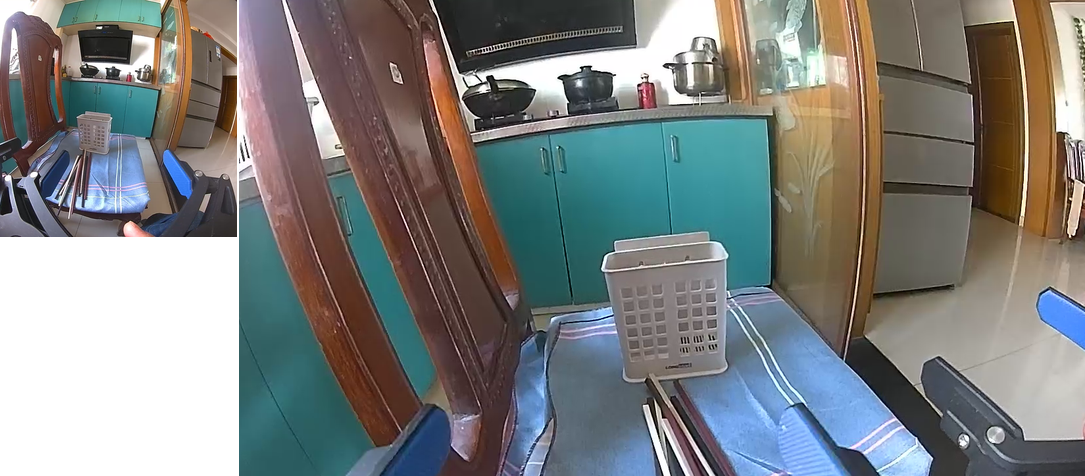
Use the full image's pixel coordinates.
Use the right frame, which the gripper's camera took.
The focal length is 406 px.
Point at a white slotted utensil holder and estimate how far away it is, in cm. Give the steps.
Position in the image: (667, 312)
Endpoints: (662, 238), (674, 378)
Span in pixels = sqrt((674 - 662)**2 + (378 - 238)**2) = 141 px
True span ~ 17.7 cm
Distance from the camera = focal length * true span / span in pixels = 406 * 17.7 / 141 = 51.0 cm
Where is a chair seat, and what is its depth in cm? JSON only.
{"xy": [591, 463], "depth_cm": 37.2}
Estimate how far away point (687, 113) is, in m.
1.361
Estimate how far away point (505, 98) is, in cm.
146.7
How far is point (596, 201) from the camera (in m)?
1.502
